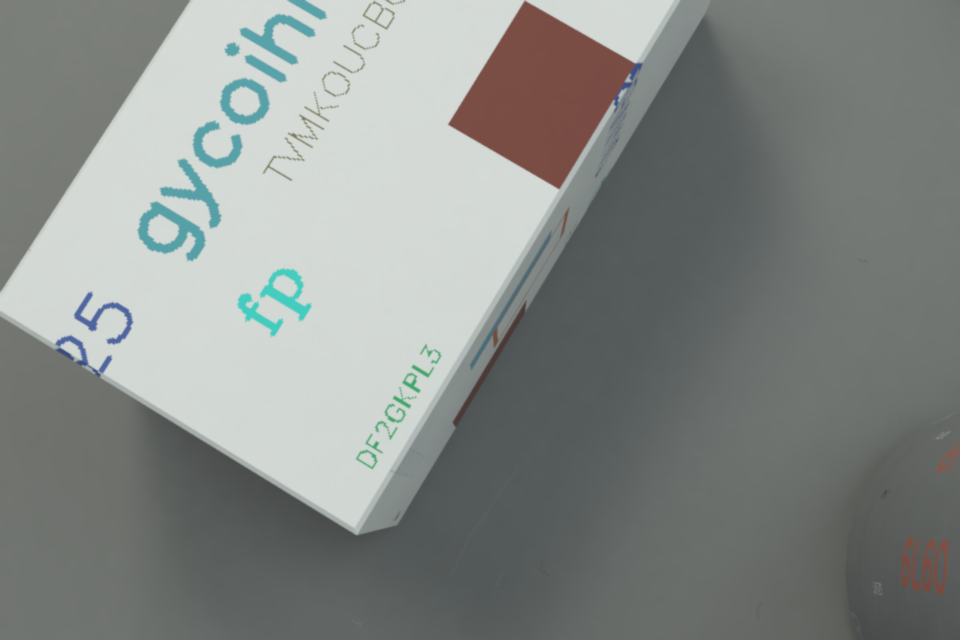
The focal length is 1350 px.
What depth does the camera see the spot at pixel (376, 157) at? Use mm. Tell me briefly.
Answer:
It's 215 millimetres away.
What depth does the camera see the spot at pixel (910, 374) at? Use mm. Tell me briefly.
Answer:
It's 290 millimetres away.
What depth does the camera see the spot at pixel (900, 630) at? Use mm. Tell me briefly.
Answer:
It's 244 millimetres away.
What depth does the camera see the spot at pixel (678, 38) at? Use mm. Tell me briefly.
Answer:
It's 264 millimetres away.
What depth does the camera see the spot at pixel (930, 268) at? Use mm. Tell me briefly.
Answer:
It's 293 millimetres away.
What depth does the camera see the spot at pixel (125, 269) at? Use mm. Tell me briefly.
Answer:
It's 213 millimetres away.
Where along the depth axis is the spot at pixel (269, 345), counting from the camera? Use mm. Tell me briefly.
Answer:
Depth: 211 millimetres.
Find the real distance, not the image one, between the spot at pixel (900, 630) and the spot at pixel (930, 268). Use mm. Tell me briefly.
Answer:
Somewhere around 86 millimetres.
